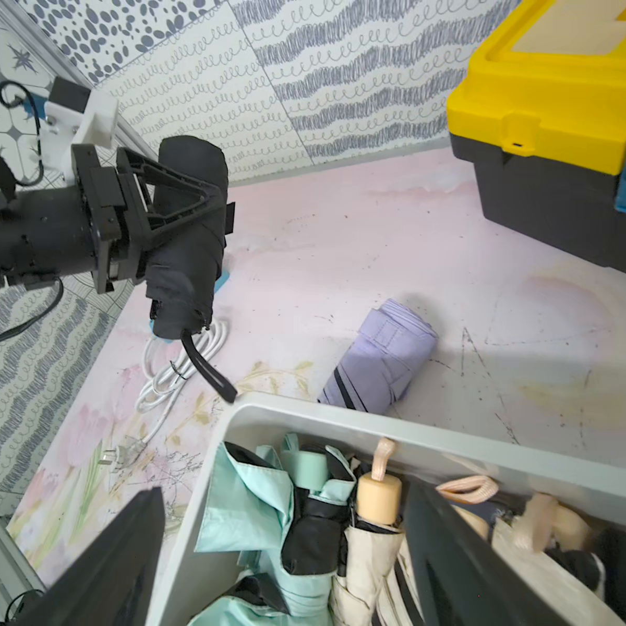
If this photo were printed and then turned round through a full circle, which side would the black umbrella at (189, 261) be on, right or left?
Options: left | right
left

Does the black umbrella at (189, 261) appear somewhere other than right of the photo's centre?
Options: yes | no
yes

